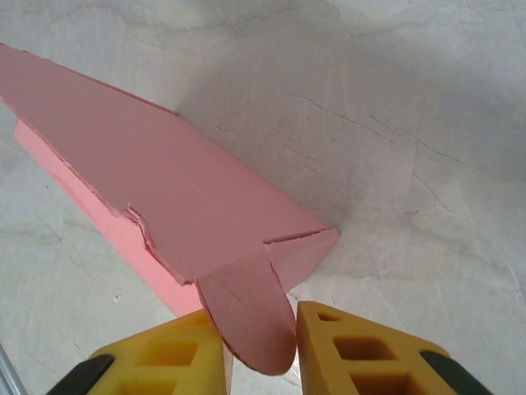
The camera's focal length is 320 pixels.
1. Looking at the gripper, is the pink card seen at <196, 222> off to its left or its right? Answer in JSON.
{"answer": "left"}
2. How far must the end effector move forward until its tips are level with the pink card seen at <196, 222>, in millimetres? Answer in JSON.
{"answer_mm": 7}
